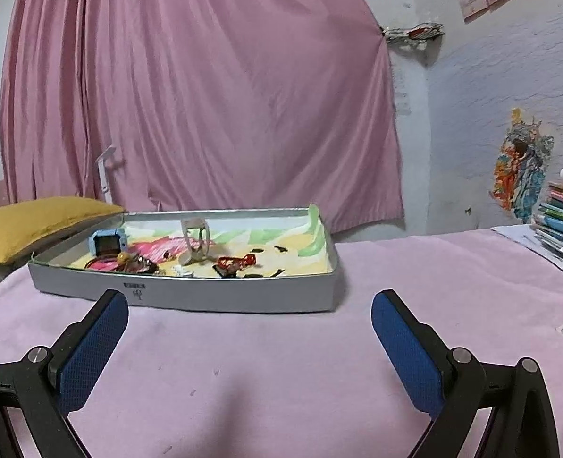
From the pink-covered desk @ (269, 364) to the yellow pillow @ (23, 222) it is 73.5 cm.
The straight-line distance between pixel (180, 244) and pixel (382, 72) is 132.9 cm.
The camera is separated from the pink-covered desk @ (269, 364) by 19.2 cm.
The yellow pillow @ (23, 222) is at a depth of 52.5 cm.
